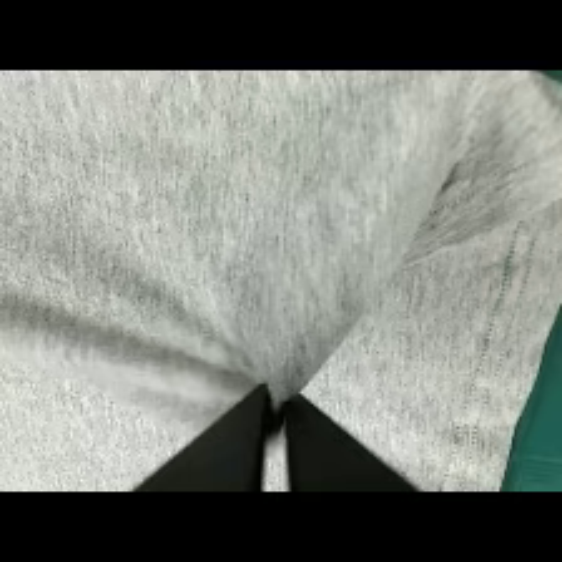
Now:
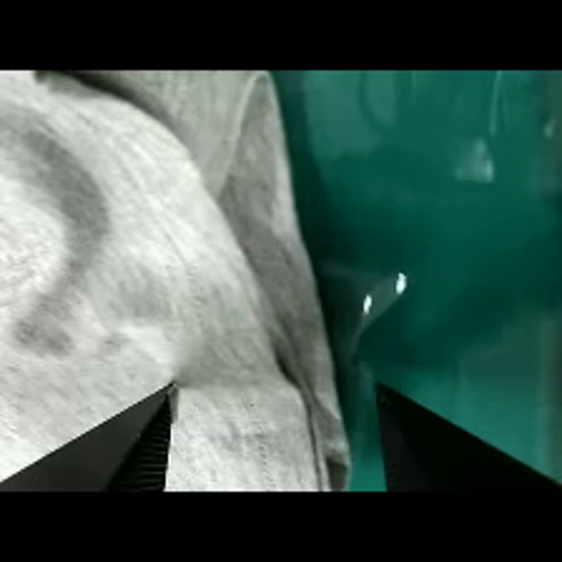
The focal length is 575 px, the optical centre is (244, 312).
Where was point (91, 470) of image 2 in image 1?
on the gripper
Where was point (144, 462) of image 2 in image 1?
on the gripper
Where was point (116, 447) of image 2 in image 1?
on the gripper
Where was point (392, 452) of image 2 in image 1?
on the gripper
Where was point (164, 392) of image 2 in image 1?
on the gripper
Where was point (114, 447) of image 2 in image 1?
on the gripper
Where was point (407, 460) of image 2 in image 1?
on the gripper
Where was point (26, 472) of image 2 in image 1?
on the gripper
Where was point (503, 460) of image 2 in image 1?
on the gripper
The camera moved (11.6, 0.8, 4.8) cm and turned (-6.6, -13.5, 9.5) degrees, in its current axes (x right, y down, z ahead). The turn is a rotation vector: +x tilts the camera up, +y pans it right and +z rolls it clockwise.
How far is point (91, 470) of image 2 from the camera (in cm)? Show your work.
Same point in image 1: it moves with the camera, so can't triangulate
Depth ≈ 11.6 cm
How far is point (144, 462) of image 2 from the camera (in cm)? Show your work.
Same point in image 1: it moves with the camera, so can't triangulate
Depth ≈ 14.2 cm
